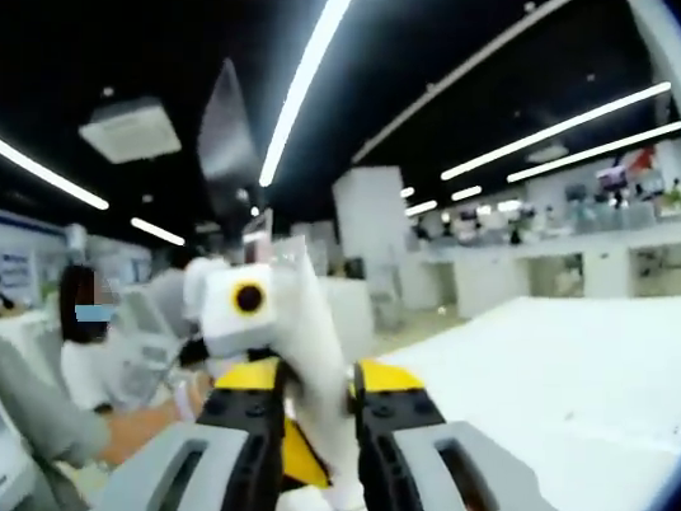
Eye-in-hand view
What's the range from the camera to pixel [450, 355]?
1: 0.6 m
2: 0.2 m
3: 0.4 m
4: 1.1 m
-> 3
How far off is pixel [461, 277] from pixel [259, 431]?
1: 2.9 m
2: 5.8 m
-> 1
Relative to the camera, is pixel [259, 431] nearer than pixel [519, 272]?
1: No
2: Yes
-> 2
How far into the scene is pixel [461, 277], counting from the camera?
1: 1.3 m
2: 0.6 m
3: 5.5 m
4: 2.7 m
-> 4
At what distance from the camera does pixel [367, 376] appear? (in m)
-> 0.1 m
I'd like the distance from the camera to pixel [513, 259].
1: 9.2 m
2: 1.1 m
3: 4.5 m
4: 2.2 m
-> 4
